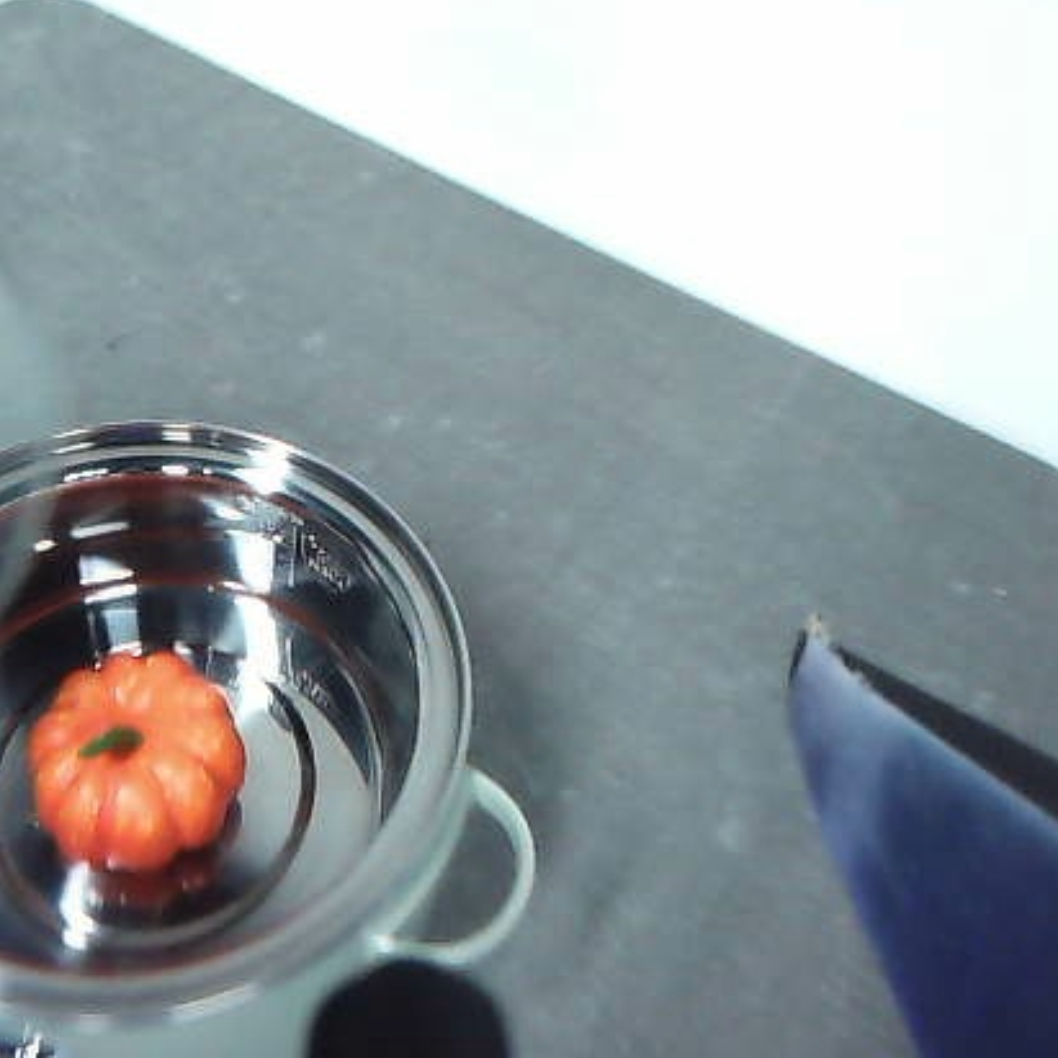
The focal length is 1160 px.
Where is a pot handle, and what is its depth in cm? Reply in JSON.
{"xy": [456, 953], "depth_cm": 37.2}
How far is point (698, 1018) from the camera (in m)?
0.480
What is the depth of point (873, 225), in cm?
68.6
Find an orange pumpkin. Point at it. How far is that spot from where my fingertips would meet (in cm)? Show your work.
Where the fingertips would meet: pixel (387, 660), depth ≈ 13.4 cm
Orange pumpkin: pixel (137, 747), depth ≈ 42.3 cm
Forward = object depth − fingertip depth = 42.3 − 13.4 = 28.9 cm
Right of the fingertips ≈ -9.1 cm
Down from the fingertips ≈ 8.8 cm
Straight-line distance = √(forward² + right² + down²) = √(28.9² + (-9.1)² + 8.8²) = 31.6 cm
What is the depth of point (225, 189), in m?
0.817
